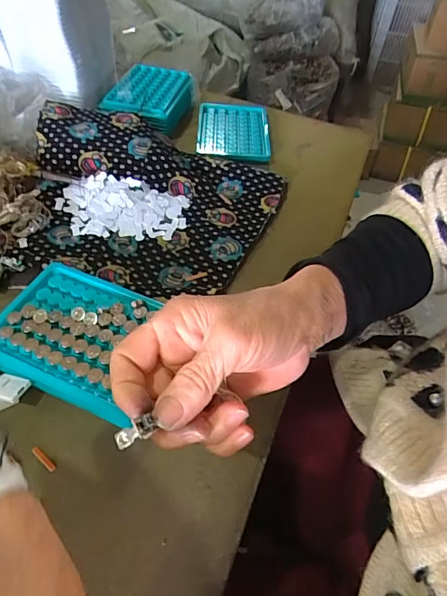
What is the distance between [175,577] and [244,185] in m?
0.388

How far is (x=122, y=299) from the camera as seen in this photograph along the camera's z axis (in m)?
0.353

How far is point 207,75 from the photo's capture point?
1560 millimetres

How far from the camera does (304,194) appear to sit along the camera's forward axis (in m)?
0.511

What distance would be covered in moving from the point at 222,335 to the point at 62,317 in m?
0.168

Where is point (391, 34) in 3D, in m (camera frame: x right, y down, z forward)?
(0.955, -1.507, 2.332)

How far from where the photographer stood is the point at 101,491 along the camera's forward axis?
0.283 meters

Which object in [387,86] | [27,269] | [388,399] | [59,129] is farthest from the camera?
[387,86]

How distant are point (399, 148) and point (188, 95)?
1.390 m

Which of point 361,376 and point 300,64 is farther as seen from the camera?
point 300,64

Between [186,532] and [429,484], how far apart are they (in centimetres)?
15.0

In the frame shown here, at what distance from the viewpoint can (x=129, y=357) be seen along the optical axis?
0.769ft

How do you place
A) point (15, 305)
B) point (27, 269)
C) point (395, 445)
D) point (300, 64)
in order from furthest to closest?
point (300, 64) > point (27, 269) > point (15, 305) > point (395, 445)

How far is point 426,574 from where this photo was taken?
23.3cm

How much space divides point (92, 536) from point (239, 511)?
0.094m

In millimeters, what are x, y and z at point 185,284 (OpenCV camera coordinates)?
(-37, -14, 396)

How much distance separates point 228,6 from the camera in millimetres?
1772

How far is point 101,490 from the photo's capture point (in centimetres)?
28.4

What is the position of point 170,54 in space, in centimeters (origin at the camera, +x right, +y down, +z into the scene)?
(-20.5, -93.4, 155.2)

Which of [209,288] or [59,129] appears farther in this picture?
[59,129]

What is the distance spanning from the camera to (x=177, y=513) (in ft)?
0.919

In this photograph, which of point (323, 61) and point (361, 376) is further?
point (323, 61)

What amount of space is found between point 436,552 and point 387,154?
1747mm
